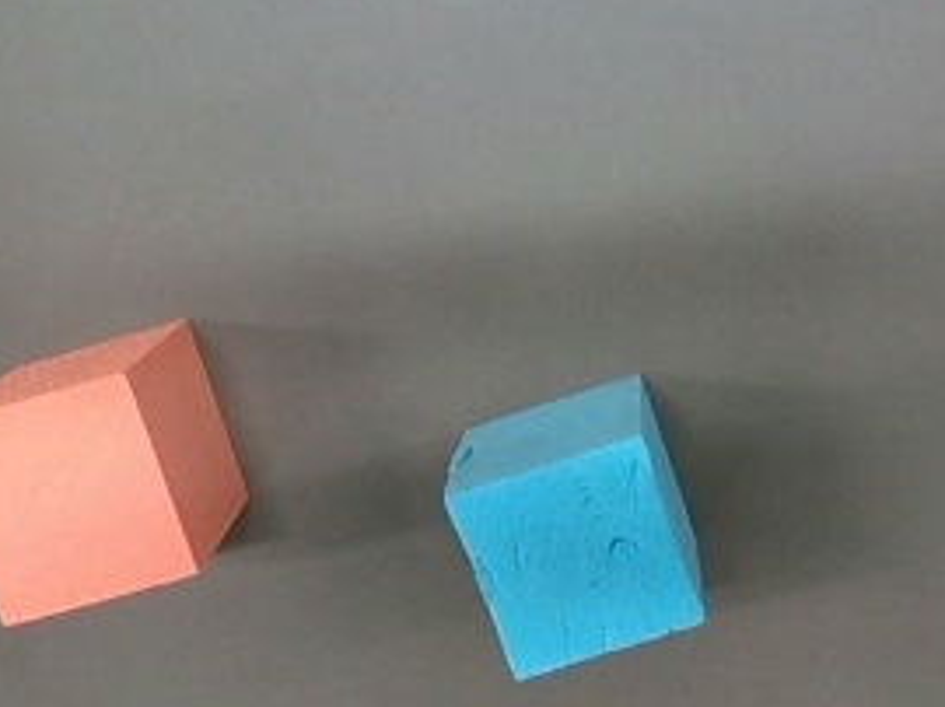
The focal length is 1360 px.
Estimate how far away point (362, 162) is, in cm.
41.2
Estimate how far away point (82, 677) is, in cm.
44.9
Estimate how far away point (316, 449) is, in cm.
43.2
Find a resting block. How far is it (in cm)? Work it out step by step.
Location: (565, 505)
Opposite edges: (535, 411), (612, 647)
Span in the image = sqrt((612 - 535)^2 + (647 - 411)^2) = 248 px
Actual span: about 7.3 cm
Distance from the camera = focal length * actual span / span in the image = 1360 * 7.3 / 248 = 40.0 cm
